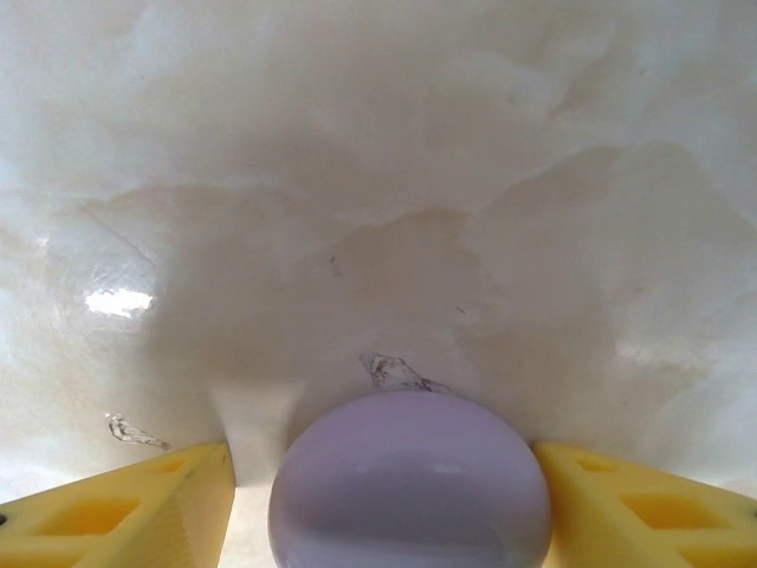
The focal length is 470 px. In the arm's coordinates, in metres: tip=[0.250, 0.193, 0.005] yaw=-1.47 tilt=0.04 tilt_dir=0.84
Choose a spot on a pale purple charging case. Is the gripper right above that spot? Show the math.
Pale purple charging case: at (408, 485)
Going straight down, the gripper lands at: (381, 464)
Error right in the image ≈ 0.004 m
Error up in the image ≈ 0.014 m, after correcting for the viewing angle (in raw pixels, the point is below the landing spot)
Image right, in the arm's axes = (cos(yaw), sin(yaw)) = (cos(-1.47), sin(-1.47)) = (0.101, -0.995)
Image up, in the arm's axes = (-sin(yaw), cos(yaw)) = (0.995, 0.101)
Move = error right × image right + error up × image up = 0.004 × (0.101, -0.995) + 0.014 × (0.995, 0.101) = (0.014, -0.003) m
New position = tip + move = (0.250, 0.193) + (0.014, -0.003) = (0.264, 0.190) m
Length of the move = √(0.014² + (-0.003)²) = 0.014 m
Lined up (within 0.02 m)? 0.014 < 0.02, so yes
